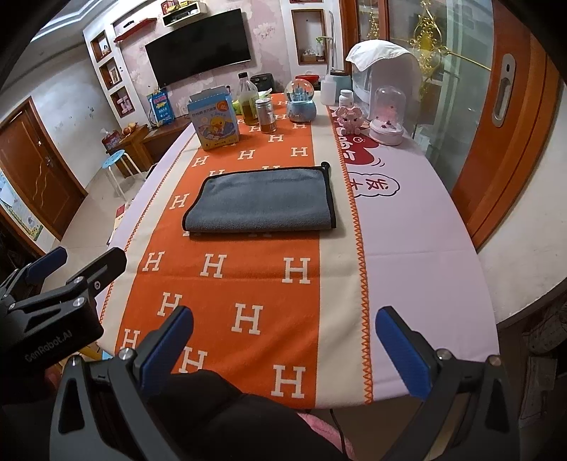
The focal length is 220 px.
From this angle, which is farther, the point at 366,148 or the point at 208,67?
the point at 208,67

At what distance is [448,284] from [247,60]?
2388 mm

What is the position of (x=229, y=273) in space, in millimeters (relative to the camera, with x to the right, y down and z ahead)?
(-96, 51, 364)

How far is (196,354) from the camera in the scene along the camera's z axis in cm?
28.7

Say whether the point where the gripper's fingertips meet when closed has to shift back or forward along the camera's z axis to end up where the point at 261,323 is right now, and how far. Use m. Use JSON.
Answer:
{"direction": "forward", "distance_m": 0.180}

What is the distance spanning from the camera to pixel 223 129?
588 millimetres

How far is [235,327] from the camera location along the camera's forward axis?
1.013 feet

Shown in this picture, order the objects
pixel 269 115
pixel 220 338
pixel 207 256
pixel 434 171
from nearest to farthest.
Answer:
1. pixel 220 338
2. pixel 207 256
3. pixel 434 171
4. pixel 269 115

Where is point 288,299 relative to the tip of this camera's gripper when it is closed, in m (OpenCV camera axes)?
(0.005, 0.049, 0.197)

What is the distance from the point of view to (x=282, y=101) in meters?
0.826

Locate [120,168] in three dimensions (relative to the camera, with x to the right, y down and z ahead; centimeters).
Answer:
(-213.3, -98.0, 209.8)

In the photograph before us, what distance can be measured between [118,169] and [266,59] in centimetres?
237.9

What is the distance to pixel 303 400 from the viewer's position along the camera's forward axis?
0.773ft

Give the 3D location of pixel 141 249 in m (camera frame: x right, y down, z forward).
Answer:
(-0.333, 0.012, 0.428)

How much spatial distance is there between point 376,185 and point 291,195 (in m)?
0.197

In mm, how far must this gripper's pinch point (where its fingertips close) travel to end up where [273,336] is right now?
194

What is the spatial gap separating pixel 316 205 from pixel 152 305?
14.40 inches

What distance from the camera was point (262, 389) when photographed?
250 mm

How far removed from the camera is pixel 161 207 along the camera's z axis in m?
0.501

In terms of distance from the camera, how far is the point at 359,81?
588mm

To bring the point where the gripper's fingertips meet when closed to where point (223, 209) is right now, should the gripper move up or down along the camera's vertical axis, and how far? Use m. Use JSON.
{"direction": "up", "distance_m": 0.108}

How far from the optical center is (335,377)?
9.80 inches

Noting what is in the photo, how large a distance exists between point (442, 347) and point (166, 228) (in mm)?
596

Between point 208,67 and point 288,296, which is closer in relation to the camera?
point 288,296

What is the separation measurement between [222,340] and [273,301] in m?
0.101

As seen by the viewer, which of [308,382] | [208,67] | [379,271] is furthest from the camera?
[208,67]

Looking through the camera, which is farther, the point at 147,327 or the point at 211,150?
the point at 211,150
